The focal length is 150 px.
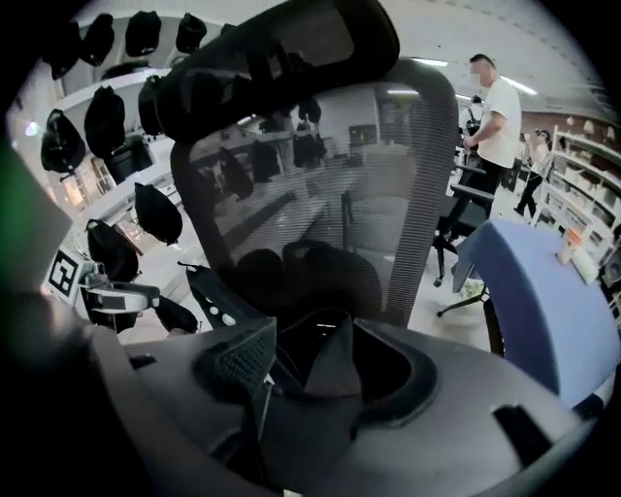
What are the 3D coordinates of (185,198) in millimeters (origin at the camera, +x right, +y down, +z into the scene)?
(-290, -114, 260)

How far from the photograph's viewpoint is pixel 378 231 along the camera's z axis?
20.8cm

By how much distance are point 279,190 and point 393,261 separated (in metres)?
0.215

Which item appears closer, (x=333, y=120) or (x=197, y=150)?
(x=333, y=120)

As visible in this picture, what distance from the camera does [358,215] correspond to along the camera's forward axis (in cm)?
20.6

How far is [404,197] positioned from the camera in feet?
0.573

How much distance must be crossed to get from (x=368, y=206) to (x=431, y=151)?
0.114 meters

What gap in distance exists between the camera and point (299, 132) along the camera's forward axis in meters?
0.173

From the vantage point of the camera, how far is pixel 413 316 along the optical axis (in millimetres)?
769

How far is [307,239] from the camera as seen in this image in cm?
24.0

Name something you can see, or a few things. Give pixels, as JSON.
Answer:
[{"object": "person", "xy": [500, 106]}]

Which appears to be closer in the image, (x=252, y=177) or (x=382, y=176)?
(x=382, y=176)

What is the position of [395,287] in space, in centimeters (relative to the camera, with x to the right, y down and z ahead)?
(14.5, 6.9, 23.5)

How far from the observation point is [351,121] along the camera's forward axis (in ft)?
0.492

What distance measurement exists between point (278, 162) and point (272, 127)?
0.181 ft

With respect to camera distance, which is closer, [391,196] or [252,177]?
[391,196]

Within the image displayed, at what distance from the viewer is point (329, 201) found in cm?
20.7

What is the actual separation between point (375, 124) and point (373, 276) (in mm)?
228
